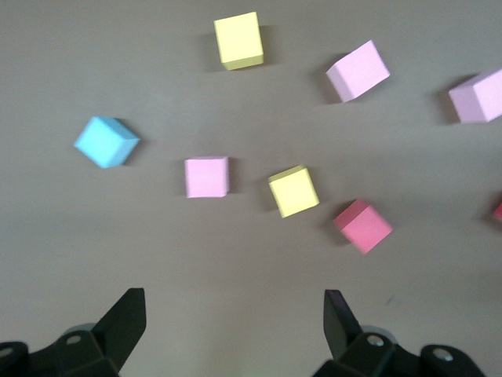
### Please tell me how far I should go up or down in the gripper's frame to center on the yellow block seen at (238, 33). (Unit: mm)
Up by 269 mm.

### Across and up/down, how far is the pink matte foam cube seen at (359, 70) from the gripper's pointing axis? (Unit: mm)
Right by 168 mm; up by 217 mm.

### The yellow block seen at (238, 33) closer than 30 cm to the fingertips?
No.

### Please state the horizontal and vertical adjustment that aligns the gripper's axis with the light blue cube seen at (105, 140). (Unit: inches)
Left by 9.0 in; up by 4.5 in.

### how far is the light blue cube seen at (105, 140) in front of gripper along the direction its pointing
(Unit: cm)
33.3 cm.

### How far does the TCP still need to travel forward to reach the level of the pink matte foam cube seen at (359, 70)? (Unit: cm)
30.5 cm.

